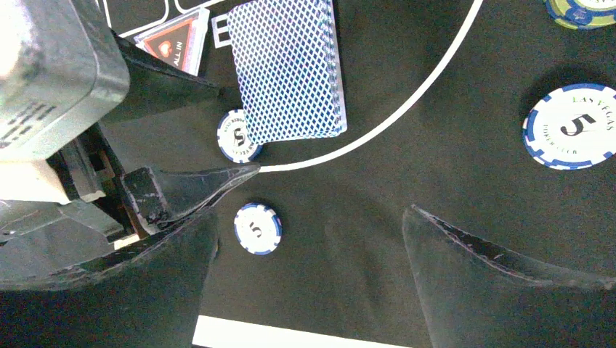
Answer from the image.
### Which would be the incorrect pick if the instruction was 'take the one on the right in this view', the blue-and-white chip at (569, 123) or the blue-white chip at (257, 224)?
the blue-white chip

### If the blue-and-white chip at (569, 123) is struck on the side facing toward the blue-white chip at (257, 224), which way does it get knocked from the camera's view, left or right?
right

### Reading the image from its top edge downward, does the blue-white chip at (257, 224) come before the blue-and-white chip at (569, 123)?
no

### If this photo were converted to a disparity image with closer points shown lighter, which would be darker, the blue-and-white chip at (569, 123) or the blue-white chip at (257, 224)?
the blue-white chip

